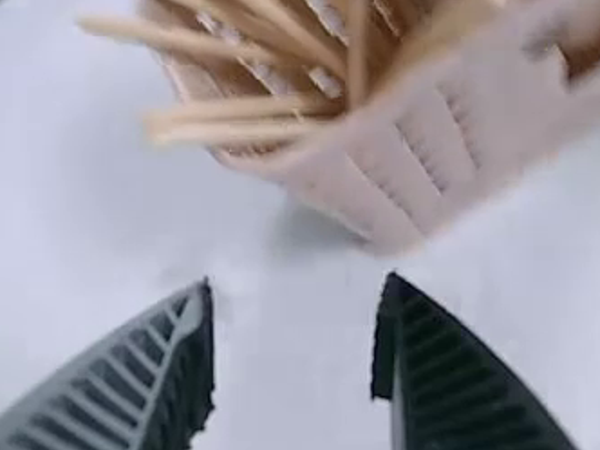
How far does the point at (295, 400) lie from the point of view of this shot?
Somewhere near 361 mm.

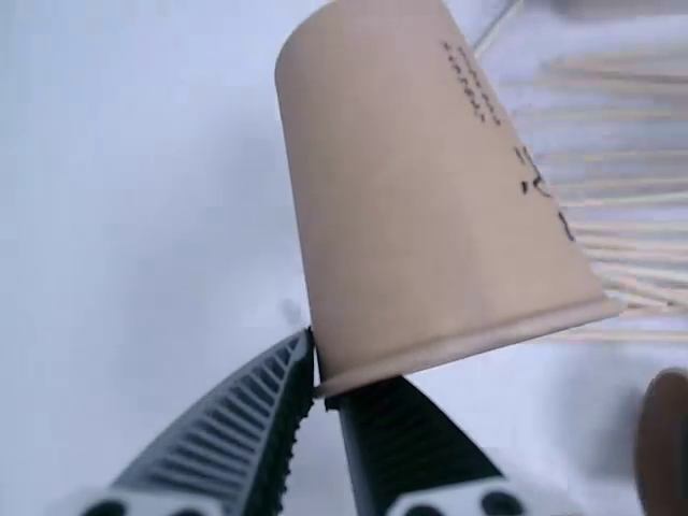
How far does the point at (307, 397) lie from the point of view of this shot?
Somewhere near 120 mm.

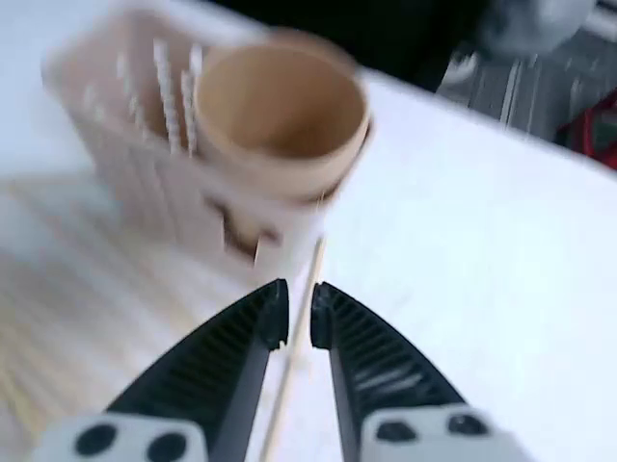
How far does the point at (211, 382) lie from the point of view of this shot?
Somewhere near 90 mm.

